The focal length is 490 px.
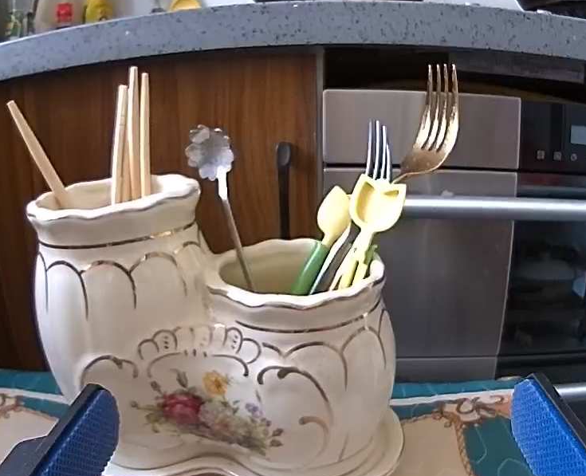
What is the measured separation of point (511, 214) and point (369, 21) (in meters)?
0.217

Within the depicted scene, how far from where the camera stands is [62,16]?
84.8cm

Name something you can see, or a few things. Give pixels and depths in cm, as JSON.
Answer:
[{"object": "white utensil holder", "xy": [206, 360], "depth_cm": 19.5}]

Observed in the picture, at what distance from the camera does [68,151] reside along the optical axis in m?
0.496

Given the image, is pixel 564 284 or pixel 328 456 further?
pixel 564 284

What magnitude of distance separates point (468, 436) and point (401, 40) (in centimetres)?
32.9

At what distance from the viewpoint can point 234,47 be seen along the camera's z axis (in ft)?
1.390

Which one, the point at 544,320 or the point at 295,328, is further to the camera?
the point at 544,320

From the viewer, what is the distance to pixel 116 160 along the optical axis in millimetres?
244

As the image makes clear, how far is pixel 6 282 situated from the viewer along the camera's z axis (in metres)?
0.549

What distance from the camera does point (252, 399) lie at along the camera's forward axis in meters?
0.189

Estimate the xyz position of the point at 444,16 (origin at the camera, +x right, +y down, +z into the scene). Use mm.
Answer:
(134, -201, 396)

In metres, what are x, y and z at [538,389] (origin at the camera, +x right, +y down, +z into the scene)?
(0.051, 0.032, 0.091)

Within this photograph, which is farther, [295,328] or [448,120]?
[448,120]

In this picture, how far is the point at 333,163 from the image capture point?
470 millimetres

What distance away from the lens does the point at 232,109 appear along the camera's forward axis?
0.467 m

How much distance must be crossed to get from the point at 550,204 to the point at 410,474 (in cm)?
30.1

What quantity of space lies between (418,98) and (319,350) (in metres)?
0.333
